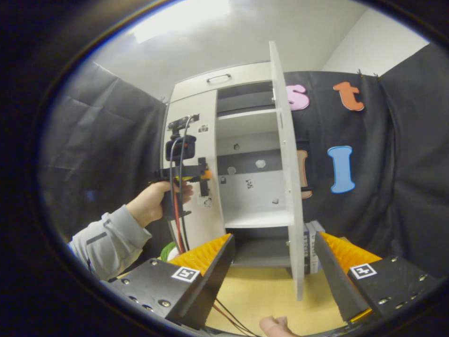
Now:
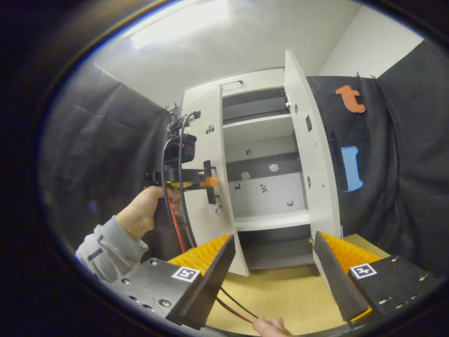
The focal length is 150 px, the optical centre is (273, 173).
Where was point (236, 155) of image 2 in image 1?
[224, 149]
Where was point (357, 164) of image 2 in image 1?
[350, 165]
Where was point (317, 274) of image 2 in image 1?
[291, 275]
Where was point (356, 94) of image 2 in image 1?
[355, 91]
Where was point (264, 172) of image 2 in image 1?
[250, 167]
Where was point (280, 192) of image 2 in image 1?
[265, 189]
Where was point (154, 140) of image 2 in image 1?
[149, 131]
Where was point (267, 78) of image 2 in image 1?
[254, 72]
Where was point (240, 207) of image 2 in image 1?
[226, 202]
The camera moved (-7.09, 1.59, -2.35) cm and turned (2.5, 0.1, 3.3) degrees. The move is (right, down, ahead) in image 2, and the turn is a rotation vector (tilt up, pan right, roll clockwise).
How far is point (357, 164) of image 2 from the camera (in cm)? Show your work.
Match in image 1: (350, 165)
Lens distortion: too large to triangulate
Estimated depth ≈ 77.2 cm
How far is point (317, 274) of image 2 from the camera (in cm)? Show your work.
Match in image 1: (291, 275)
Lens distortion: too large to triangulate
Estimated depth ≈ 50.5 cm
